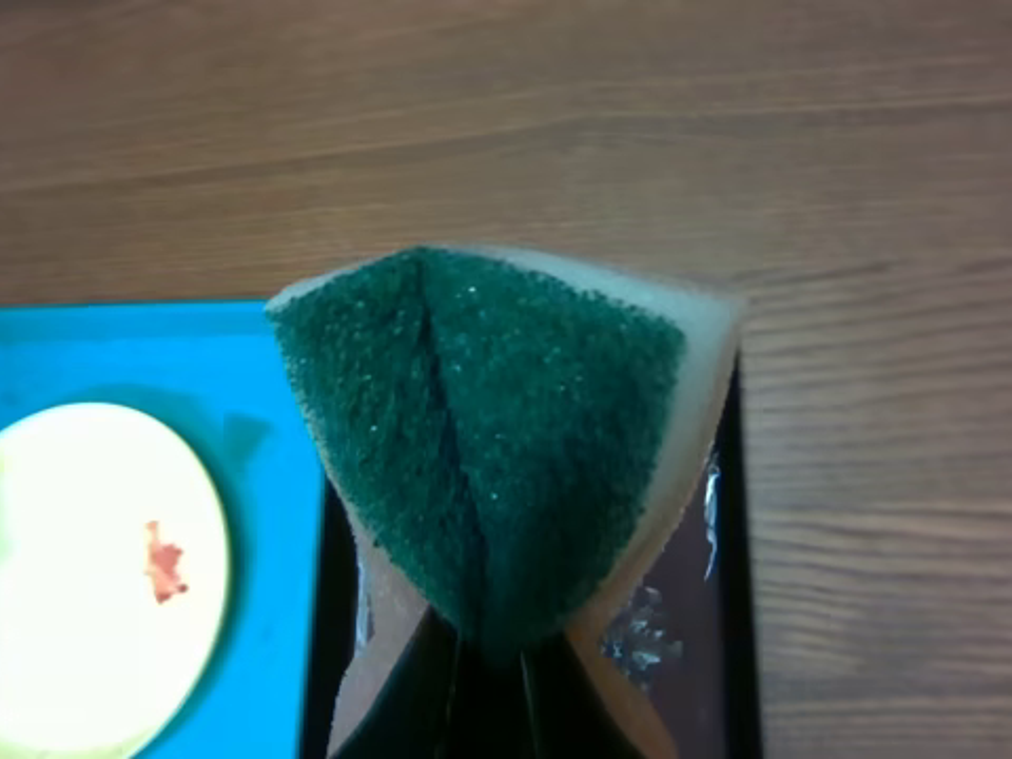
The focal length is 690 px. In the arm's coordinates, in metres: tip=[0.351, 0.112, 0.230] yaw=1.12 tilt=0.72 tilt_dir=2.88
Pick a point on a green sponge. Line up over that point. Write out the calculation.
Green sponge: pixel (483, 431)
Where the gripper would land: (571, 589)
Offset right in the picture: about 0.003 m
Offset up in the picture: about 0.024 m
Picture right, in the arm's axes = (cos(yaw), sin(yaw)) = (cos(1.12), sin(1.12)) = (0.436, 0.900)
Picture up, in the arm's axes = (-sin(yaw), cos(yaw)) = (-0.900, 0.436)
Move = offset right * picture right + offset up * picture up = 0.003 * (0.436, 0.900) + 0.024 * (-0.900, 0.436) = (-0.020, 0.013) m
Target = tip + move = (0.351, 0.112) + (-0.020, 0.013) = (0.331, 0.125) m
Distance to move = sqrt((-0.020)^2 + 0.013^2) = 0.024 m
Lined up before moving (within 0.02 m)? 0.024 >= 0.02, so no
